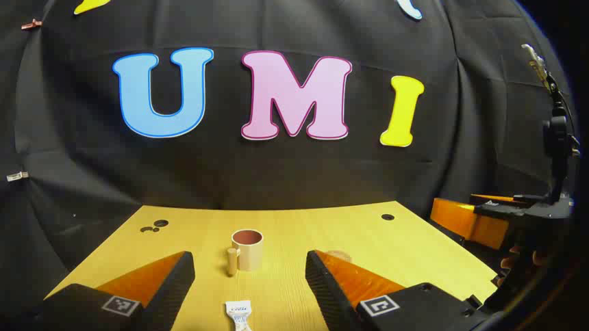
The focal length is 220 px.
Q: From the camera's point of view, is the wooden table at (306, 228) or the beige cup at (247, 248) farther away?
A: wooden table
